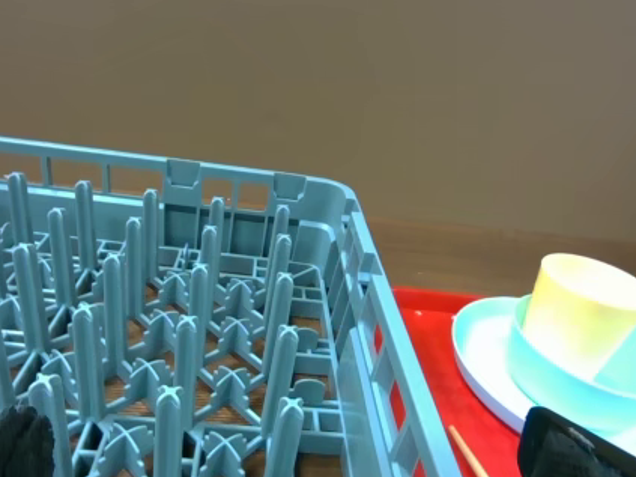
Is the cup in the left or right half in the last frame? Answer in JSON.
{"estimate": "right"}

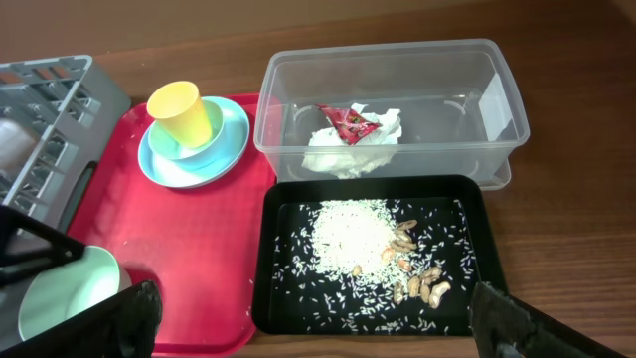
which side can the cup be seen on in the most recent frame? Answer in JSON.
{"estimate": "left"}

